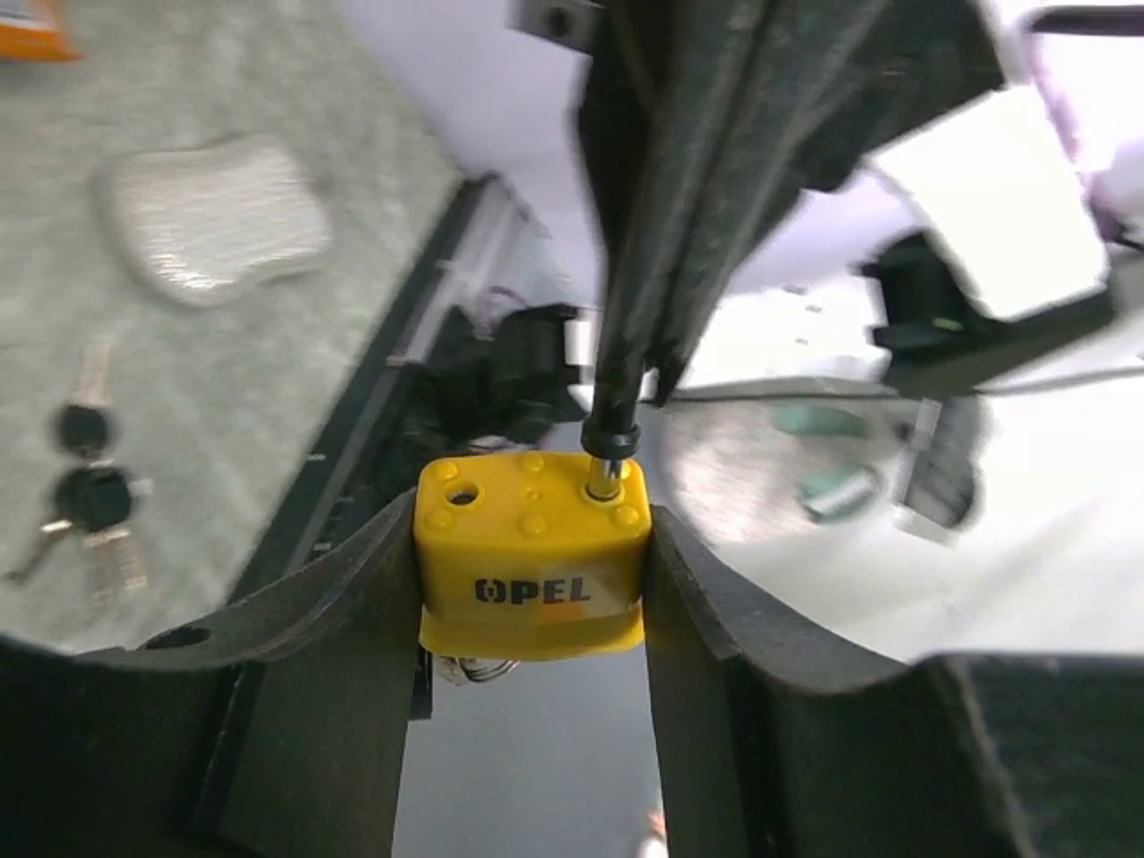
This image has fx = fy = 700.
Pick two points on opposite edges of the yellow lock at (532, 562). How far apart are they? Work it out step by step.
Actual size ≈ 4.2 cm
Endpoints: (532, 451), (532, 660)
Size in pixels = 660 - 451 = 209 px
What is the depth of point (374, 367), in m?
0.530
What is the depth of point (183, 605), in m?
0.376
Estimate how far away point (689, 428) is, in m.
0.914
